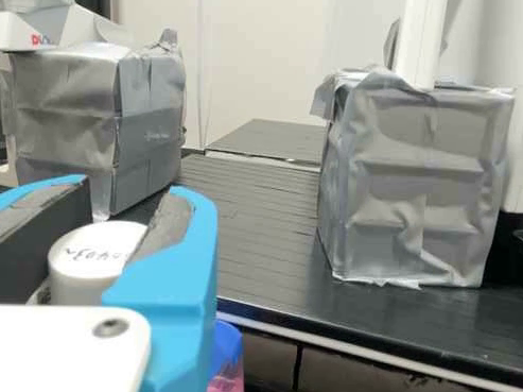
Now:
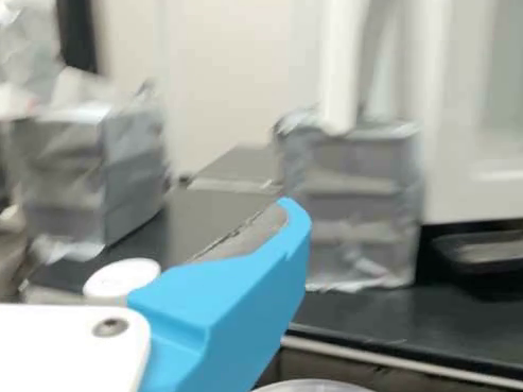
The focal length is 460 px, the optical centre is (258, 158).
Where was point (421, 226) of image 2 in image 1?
[498, 217]
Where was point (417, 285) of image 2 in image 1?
[483, 286]
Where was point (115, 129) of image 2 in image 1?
[132, 75]
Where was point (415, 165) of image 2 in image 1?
[505, 140]
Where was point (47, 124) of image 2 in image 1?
[53, 62]
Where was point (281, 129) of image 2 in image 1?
[341, 83]
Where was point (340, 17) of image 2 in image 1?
out of view
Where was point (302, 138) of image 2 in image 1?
[368, 97]
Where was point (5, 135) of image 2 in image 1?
[5, 72]
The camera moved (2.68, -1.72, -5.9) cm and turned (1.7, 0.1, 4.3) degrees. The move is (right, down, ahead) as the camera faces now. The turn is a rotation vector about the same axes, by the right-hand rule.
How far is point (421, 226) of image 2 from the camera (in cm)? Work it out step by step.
In image 1: (498, 217)
Lens distortion: small
With the camera's turn undone = (498, 217) rotated by (-1.7, -0.1, -4.3) degrees = (502, 213)
Shift in x = 502 − 421 = 81 px
Pixels from centre = 502 − 258 = 244 px
Depth = (focal length × move right − pixels from centre × move ahead) / shift = (460 × 2.68 − 244 × (-5.9)) / 81 = (1232.8 − (-1439.6)) / 81 = 2672.4 / 81 = 33.0 cm
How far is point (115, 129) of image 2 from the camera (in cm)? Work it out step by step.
In image 1: (132, 75)
Lens distortion: small
With the camera's turn undone = (132, 75) rotated by (-1.7, -0.1, -4.3) degrees = (126, 99)
Shift in y = 99 − 129 = -30 px
Pixels from centre = 99 − 158 = -59 px
Depth = (focal length × move down − pixels from centre × move ahead) / shift = (460 × (-1.72) − (-59) × (-5.9)) / (-30) = (-791.2 − 348.1) / (-30) = -1139.3 / (-30) = 38.0 cm
